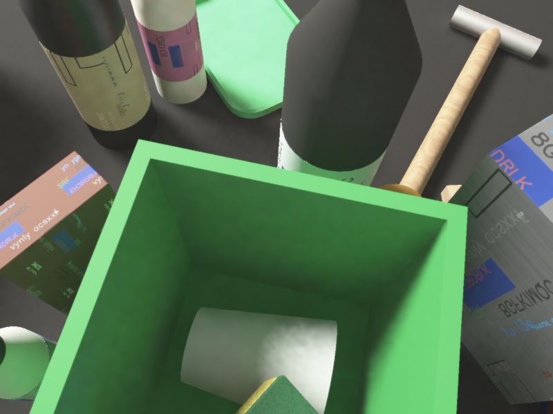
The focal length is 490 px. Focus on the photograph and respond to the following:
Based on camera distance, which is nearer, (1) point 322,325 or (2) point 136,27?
(1) point 322,325

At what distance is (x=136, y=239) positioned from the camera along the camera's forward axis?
0.297 meters

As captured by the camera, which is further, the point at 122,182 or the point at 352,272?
the point at 352,272

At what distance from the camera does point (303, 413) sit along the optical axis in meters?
0.333

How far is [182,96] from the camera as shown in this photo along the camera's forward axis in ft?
1.842

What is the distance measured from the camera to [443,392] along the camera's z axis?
24.1cm

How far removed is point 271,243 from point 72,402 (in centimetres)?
17.7

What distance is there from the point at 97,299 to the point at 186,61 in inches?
12.98

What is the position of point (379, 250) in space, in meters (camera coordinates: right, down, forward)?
(0.073, 0.030, 0.343)

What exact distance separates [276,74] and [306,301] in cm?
28.2

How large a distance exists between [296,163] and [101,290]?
0.182 meters

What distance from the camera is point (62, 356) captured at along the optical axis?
24.2 cm

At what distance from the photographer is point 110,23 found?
1.314 ft

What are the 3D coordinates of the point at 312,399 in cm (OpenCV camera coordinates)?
(2.7, 14.5, 36.5)

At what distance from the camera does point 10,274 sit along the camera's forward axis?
1.006ft

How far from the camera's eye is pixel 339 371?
1.480 feet

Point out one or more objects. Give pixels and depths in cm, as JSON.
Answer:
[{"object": "box", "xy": [54, 230], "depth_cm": 31.2}, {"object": "hammer", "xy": [465, 86], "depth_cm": 56.7}, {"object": "tray", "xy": [246, 52], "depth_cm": 60.6}, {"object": "cup", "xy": [259, 354], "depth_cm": 37.5}]

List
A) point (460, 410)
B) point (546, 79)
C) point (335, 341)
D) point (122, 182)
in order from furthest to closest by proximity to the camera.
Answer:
point (546, 79) → point (460, 410) → point (335, 341) → point (122, 182)
